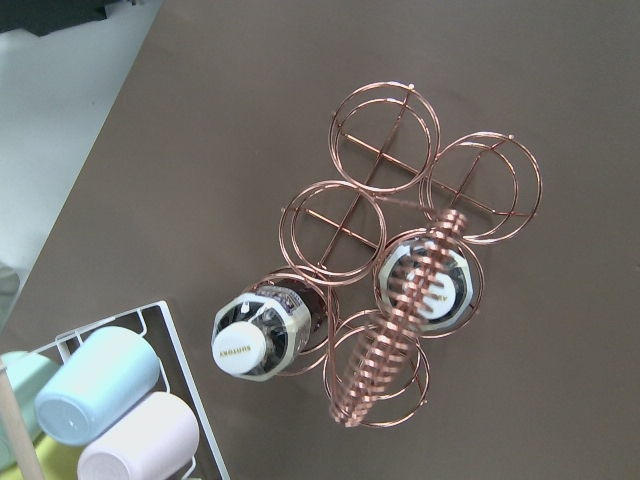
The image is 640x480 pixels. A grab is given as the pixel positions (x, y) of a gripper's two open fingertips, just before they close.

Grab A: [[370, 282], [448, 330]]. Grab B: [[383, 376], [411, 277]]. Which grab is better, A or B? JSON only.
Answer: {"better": "A", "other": "too_narrow"}

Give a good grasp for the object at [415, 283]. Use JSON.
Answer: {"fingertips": [[356, 307], [442, 339]]}

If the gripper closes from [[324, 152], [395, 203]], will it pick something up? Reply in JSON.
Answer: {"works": false, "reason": "blocked"}

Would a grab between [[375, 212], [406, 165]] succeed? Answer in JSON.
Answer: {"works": false, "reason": "blocked"}

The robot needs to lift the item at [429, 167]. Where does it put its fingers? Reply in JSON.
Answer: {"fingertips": [[352, 199], [368, 176]]}

